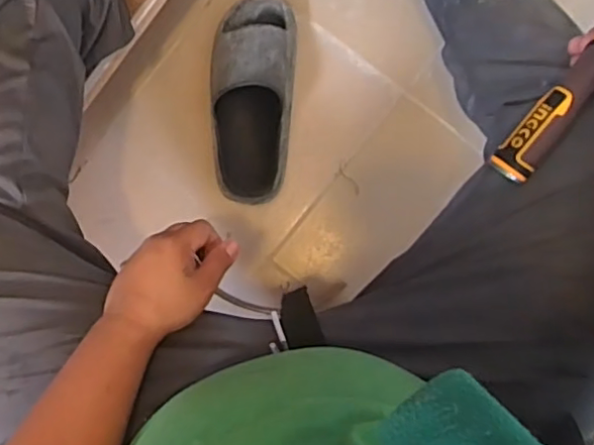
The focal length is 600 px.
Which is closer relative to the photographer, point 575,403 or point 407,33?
point 575,403

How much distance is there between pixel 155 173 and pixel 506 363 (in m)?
0.57

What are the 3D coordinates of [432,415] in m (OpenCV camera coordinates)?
(0.054, 0.077, 0.237)

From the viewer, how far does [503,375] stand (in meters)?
0.48

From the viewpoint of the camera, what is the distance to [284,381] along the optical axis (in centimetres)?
39.1

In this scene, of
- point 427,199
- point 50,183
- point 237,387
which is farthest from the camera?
point 427,199

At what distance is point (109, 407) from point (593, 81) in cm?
46.7

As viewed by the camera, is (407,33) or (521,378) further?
(407,33)

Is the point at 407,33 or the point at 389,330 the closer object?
the point at 389,330

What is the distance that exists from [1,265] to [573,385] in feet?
1.59

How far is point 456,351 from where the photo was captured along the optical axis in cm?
50.0

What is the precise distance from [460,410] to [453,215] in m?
0.35

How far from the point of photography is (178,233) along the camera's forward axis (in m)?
0.53

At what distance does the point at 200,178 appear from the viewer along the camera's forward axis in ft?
2.84

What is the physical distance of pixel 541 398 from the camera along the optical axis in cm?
48.0

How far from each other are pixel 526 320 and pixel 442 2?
1.292 ft

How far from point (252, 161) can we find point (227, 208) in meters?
0.10

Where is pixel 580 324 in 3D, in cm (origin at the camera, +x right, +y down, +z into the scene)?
(22.5, 8.2, 48.6)

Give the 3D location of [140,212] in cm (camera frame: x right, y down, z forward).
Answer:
(-23.4, -1.5, 88.2)

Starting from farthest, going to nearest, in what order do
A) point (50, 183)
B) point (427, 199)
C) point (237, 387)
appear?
point (427, 199) > point (50, 183) > point (237, 387)

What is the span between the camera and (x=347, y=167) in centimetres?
84.8

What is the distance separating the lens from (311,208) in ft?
2.79

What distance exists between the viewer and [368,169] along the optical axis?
2.750 ft
